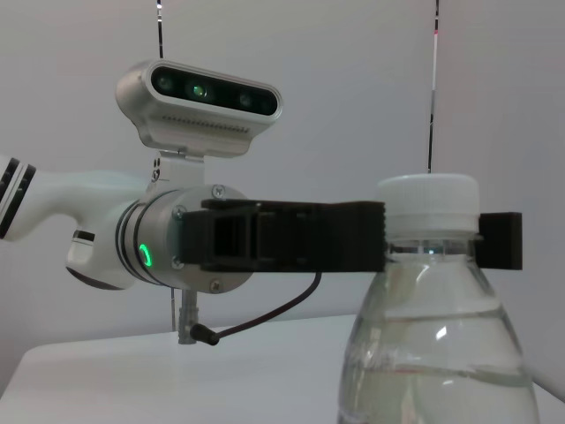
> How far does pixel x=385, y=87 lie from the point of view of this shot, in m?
0.78 m.
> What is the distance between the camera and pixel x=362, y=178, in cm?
80 cm.
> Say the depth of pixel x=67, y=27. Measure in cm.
68 cm.
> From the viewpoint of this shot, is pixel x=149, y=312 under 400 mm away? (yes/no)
No.
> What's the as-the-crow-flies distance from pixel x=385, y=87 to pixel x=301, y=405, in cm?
46 cm.
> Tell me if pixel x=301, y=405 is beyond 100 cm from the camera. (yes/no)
No.
